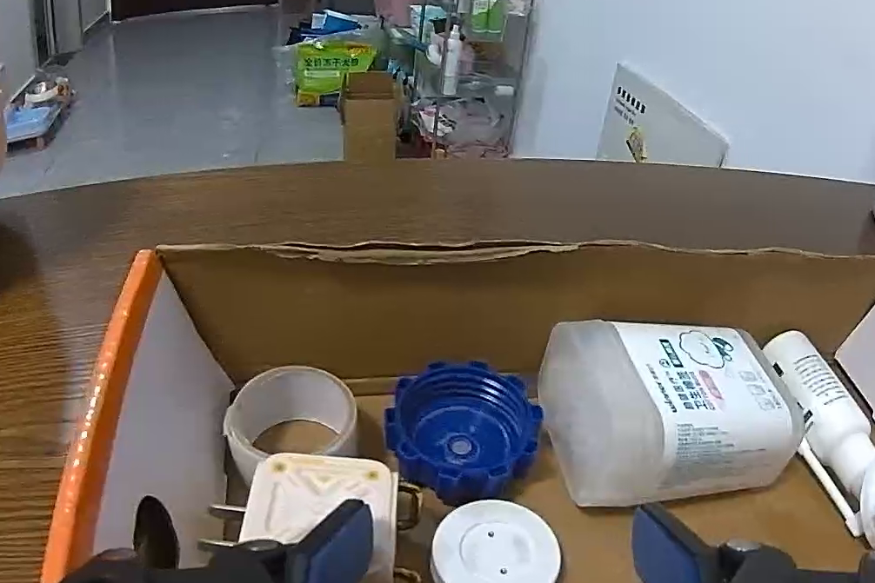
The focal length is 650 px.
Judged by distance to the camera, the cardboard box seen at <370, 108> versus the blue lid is farther.
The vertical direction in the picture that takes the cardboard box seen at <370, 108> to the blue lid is down.
